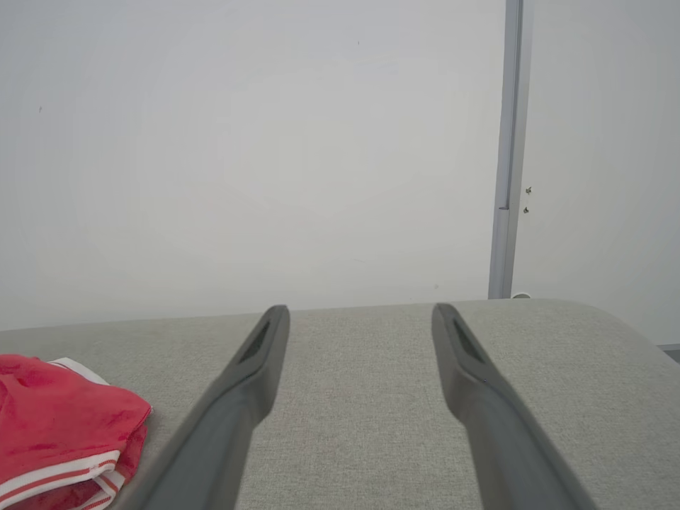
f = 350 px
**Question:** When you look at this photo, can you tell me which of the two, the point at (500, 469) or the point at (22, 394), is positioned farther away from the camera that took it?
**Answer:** The point at (22, 394) is further away.

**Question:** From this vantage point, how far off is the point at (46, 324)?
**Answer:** Estimated at 773 millimeters.

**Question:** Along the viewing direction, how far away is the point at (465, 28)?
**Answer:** That's 563 millimeters.

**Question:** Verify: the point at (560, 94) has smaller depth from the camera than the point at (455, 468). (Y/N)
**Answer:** N

